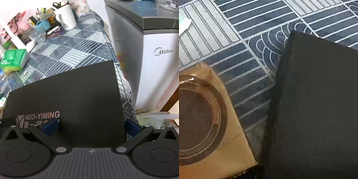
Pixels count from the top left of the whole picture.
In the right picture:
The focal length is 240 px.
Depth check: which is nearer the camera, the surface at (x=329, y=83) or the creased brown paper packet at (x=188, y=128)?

The creased brown paper packet at (x=188, y=128) sits closer.

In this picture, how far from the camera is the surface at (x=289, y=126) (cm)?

Around 14.4 cm.

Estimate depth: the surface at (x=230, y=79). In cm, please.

Approximately 20.0 cm.

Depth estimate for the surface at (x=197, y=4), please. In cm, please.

I'd estimate 23.5 cm.

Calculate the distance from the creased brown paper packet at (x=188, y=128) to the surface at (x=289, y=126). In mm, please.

Straight line: 62 mm.

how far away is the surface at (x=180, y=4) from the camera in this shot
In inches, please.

9.1 in from the camera.

